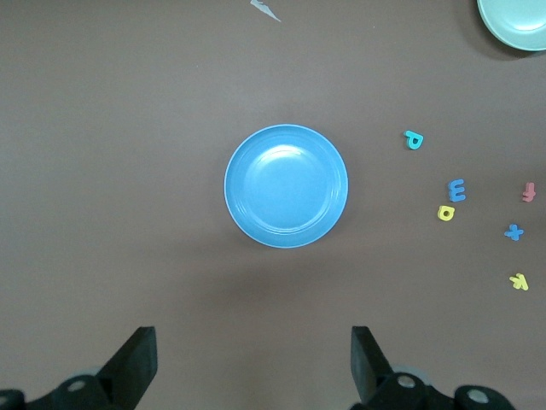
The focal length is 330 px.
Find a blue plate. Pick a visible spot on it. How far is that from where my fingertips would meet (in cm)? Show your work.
Where the fingertips would meet: pixel (254, 333), depth ~ 16.4 cm
Blue plate: pixel (287, 183), depth ~ 54.5 cm
Ahead = object depth - fingertip depth = 54.5 - 16.4 = 38.1 cm
Right of the fingertips ~ 2.9 cm
Down from the fingertips ~ -10.4 cm
Distance = sqrt(ahead**2 + right**2 + down**2) = sqrt(38.1**2 + 2.9**2 + (-10.4)**2) = 39.6 cm
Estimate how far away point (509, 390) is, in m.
0.627
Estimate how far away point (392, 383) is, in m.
0.104
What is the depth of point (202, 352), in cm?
58.6
